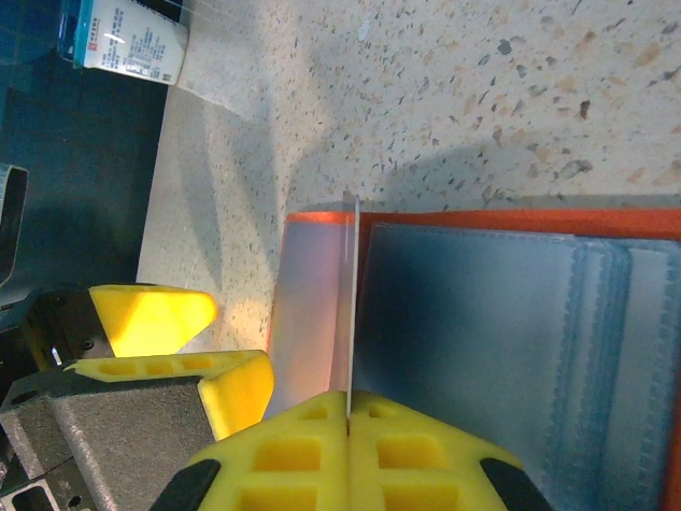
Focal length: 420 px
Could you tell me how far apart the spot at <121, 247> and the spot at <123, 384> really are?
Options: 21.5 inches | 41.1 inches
21.5 inches
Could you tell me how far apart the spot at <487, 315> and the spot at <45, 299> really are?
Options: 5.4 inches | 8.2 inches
8.2 inches
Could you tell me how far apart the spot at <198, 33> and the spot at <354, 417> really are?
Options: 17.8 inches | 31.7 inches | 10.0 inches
17.8 inches
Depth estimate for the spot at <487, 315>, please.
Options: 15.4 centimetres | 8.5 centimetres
8.5 centimetres
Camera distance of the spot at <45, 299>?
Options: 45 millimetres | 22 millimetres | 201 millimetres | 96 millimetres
201 millimetres
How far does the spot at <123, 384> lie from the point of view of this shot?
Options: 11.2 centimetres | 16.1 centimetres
11.2 centimetres
